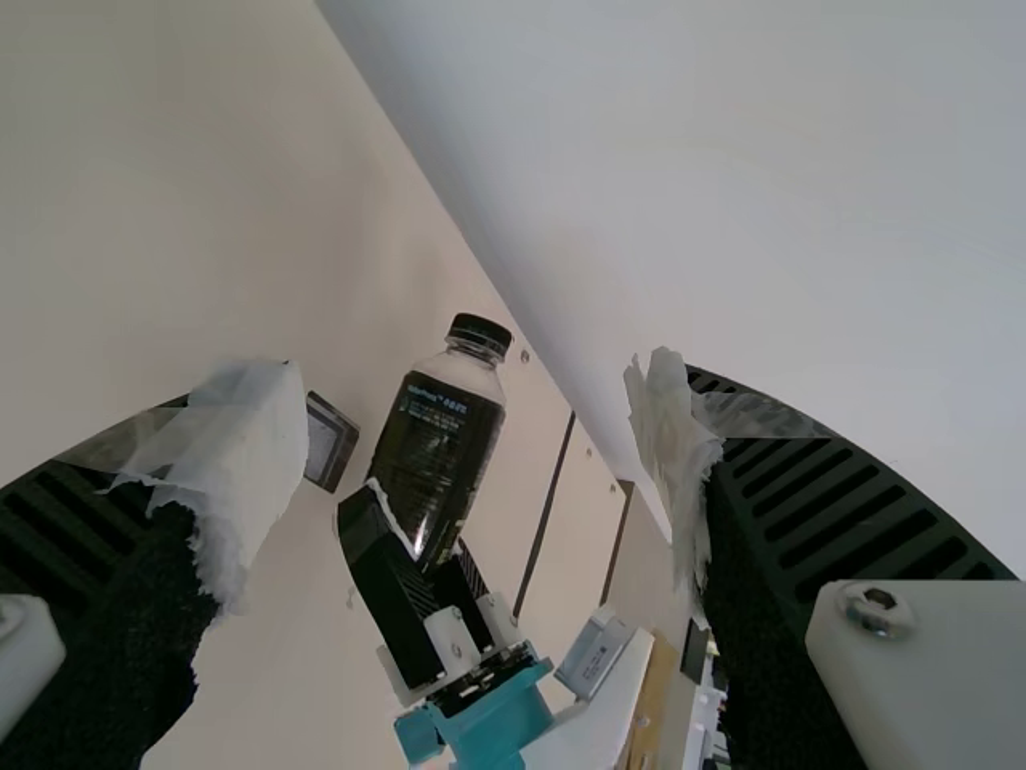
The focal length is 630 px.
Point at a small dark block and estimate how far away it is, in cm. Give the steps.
Position in the image: (327, 443)
Edge pixels: (330, 491), (332, 406)
Size in the image = √((332 − 330)² + (491 − 406)²) = 85 px
Actual size ≈ 6.2 cm
Depth = focal length × actual size ÷ size in the image = 630 × 6.2 ÷ 85 = 46.0 cm
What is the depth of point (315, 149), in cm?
40.3
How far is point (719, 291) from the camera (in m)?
0.578
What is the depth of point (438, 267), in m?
0.538
